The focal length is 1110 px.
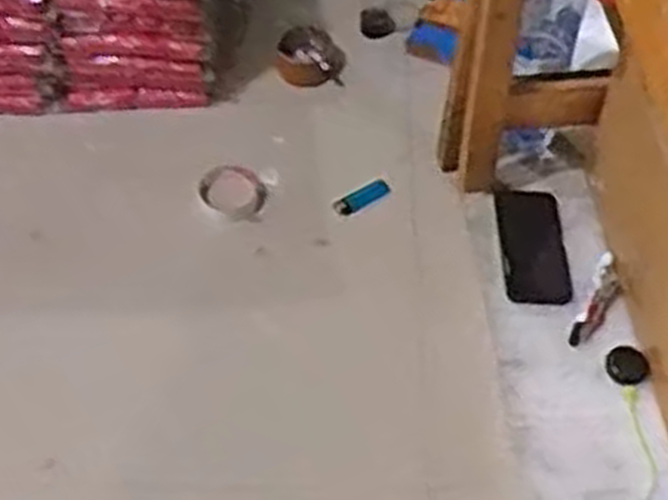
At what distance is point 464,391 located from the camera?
126.3 centimetres

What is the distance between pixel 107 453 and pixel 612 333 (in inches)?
23.18

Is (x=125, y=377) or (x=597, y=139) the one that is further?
(x=597, y=139)

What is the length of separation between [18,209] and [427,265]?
617 mm

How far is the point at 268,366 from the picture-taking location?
1321mm

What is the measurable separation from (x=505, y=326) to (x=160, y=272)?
427mm

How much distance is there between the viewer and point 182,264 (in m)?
1.386

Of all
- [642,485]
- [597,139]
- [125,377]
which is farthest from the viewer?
[597,139]

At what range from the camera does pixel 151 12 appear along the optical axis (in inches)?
55.73

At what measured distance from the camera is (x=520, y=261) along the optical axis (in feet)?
4.424

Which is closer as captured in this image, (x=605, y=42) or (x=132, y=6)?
(x=132, y=6)

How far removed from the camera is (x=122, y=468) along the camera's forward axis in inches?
49.14

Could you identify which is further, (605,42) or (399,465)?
(605,42)

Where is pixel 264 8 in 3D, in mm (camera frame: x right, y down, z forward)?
(-106, -370, 1678)

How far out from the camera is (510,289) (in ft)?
4.305

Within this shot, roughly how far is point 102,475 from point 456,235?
0.513m

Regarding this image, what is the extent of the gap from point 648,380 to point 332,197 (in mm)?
470

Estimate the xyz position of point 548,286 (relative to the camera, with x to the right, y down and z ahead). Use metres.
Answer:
(0.256, 0.043, 1.322)

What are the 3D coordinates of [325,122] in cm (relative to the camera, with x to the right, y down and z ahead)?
(-1.3, -18.5, 158.8)

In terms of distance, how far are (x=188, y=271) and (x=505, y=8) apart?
501 mm

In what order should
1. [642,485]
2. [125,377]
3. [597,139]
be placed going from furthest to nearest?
1. [597,139]
2. [125,377]
3. [642,485]

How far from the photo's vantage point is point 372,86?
1.647m

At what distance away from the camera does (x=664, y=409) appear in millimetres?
1235
